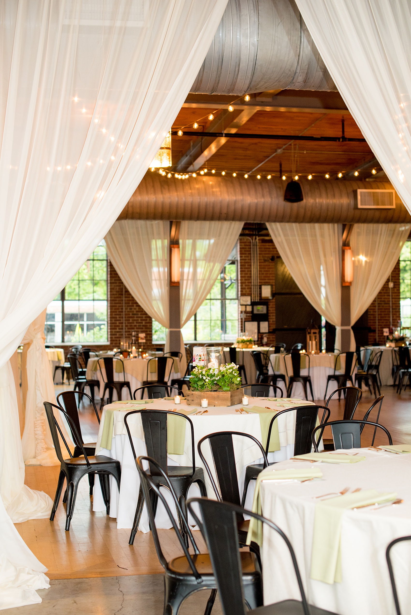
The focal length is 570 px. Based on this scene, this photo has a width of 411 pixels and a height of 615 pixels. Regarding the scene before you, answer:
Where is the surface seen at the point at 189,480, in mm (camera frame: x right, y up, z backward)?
(-108, -1160, -3822)

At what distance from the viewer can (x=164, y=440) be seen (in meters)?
3.93

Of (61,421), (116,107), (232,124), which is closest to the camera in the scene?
(116,107)

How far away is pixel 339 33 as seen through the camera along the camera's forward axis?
3709mm

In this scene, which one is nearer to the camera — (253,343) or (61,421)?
(61,421)

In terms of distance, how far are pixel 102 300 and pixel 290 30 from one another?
12186mm

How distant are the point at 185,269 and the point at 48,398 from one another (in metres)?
5.72

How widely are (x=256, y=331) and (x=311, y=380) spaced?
16.9 ft

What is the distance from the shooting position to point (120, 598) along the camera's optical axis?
10.3 ft

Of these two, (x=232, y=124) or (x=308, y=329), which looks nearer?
(x=232, y=124)

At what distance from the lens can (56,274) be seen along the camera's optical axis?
3.44 meters

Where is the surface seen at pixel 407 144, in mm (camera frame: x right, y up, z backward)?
(1328, 1070, -3740)

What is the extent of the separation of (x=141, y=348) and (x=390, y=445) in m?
9.28

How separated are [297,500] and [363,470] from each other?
2.05 feet

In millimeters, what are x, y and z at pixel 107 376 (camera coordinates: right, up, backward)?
(-1637, -1163, -9570)

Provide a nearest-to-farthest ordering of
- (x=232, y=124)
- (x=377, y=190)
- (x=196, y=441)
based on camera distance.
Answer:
(x=196, y=441) < (x=232, y=124) < (x=377, y=190)

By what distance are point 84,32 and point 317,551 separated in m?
3.25

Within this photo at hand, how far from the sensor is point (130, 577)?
3.39m

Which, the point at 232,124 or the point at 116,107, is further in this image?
the point at 232,124

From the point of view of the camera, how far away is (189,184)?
9484mm

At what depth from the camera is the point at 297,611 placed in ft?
6.76

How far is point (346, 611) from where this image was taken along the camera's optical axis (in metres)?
2.09

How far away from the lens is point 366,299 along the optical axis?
12.0 m
